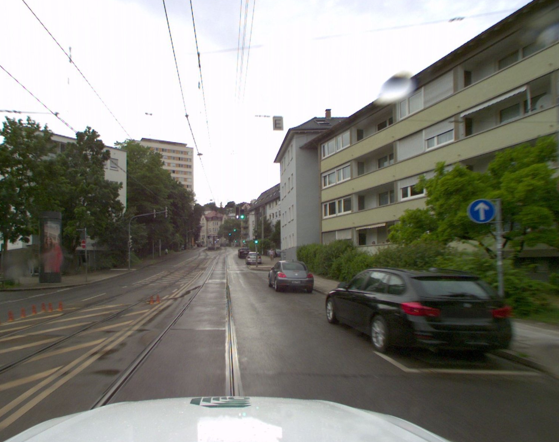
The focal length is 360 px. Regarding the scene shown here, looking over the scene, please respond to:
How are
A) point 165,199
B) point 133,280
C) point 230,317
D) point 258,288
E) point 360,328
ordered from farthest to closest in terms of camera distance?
1. point 165,199
2. point 133,280
3. point 258,288
4. point 230,317
5. point 360,328

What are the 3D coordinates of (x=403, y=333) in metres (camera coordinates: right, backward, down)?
(1.79, -5.70, 1.66)

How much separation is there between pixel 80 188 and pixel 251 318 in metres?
27.0

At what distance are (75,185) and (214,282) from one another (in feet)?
62.2

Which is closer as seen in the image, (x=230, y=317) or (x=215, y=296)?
(x=230, y=317)

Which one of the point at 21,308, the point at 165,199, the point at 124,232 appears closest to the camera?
the point at 21,308

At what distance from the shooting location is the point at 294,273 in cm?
1728

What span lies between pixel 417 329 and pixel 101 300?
12.3 m

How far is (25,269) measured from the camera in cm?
3457

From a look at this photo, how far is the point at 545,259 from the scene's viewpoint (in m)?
20.0

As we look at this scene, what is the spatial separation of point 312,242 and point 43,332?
104ft

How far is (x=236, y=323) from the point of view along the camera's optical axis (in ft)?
28.2

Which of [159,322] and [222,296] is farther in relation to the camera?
[222,296]

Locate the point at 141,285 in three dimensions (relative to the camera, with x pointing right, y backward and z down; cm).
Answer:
(-814, -2009, 368)

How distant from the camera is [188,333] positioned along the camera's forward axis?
23.9 ft

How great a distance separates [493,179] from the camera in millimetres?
17873

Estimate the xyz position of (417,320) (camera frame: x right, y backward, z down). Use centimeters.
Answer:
(197, -572, 147)

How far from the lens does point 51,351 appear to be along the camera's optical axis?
5.57m

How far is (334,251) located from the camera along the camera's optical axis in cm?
2485

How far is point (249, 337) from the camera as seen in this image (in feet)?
22.7

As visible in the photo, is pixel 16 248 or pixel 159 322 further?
pixel 16 248

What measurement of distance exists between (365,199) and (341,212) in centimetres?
222

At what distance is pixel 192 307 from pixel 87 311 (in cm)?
327
